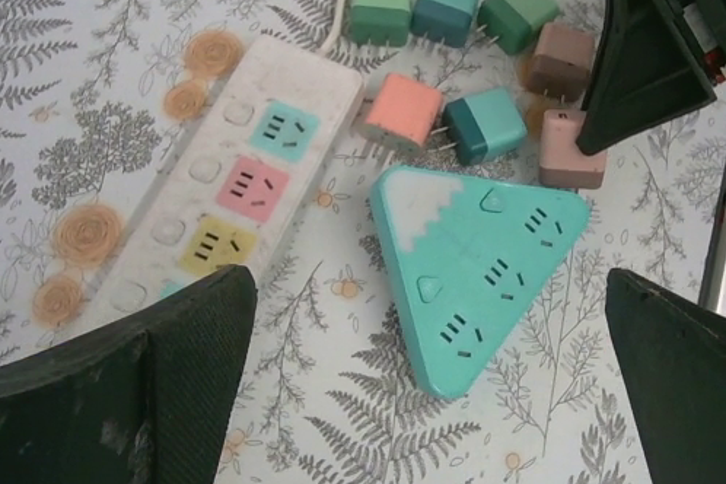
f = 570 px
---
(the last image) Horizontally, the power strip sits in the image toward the left.
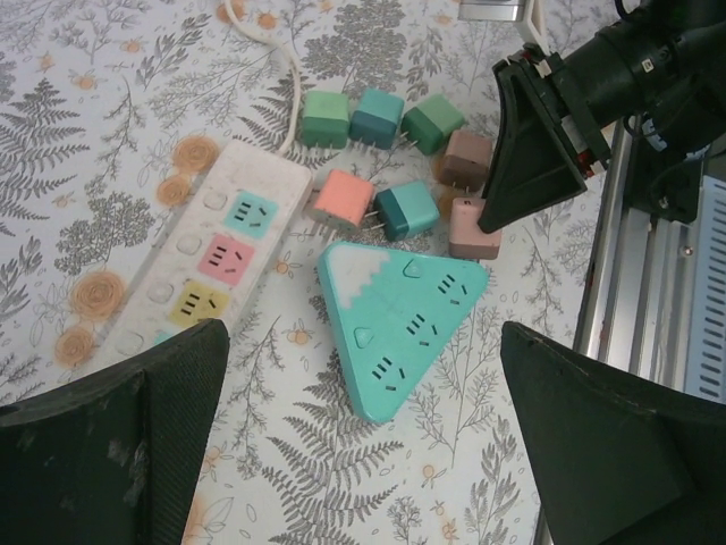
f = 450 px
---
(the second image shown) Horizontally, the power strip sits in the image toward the left.
